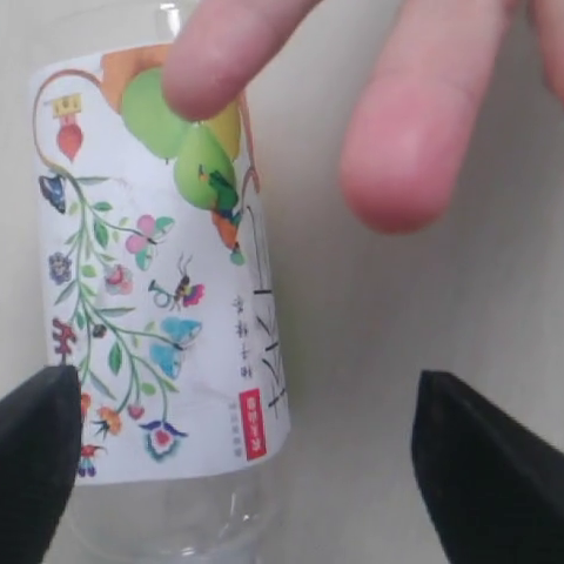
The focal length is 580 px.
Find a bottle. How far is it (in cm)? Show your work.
Location: (169, 306)
Opposite edges: (44, 324), (273, 294)
Size in the image = √((273 - 44)² + (324 - 294)²) = 231 px
Physical size ≈ 6.3 cm
Distance from the camera = focal length · physical size / size in the image = 580 · 6.3 / 231 = 15.8 cm
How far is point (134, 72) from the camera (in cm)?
15.0
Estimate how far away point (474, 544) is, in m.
0.093
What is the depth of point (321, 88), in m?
0.201
